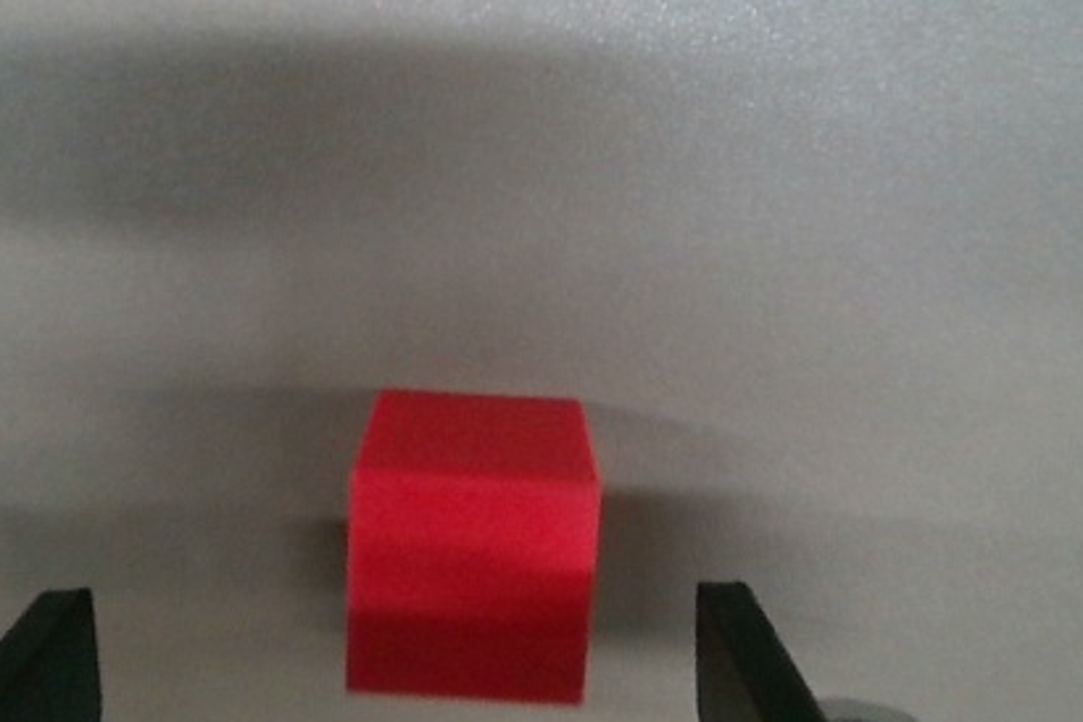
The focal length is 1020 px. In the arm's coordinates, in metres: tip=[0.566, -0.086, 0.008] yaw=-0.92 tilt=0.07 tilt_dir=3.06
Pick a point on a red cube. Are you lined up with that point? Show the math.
Red cube: at (472, 530)
Spot straight below the gripper: (397, 604)
Error right in the picture ~ 0.013 m
Error up in the picture ~ 0.023 m
Picture right, in the arm's axes = (cos(yaw), sin(yaw)) = (cos(-0.92), sin(-0.92)) = (0.606, -0.796)
Picture up, in the arm's axes = (-sin(yaw), cos(yaw)) = (0.796, 0.606)
Move = error right * picture right + error up * picture up = 0.013 * (0.606, -0.796) + 0.023 * (0.796, 0.606) = (0.026, 0.004) m
Target = tip + move = (0.566, -0.086) + (0.026, 0.004) = (0.592, -0.082) m
Distance to move = sqrt(0.026**2 + 0.004**2) = 0.026 m
Lined up (within 0.02 m)? 0.026 >= 0.02, so no
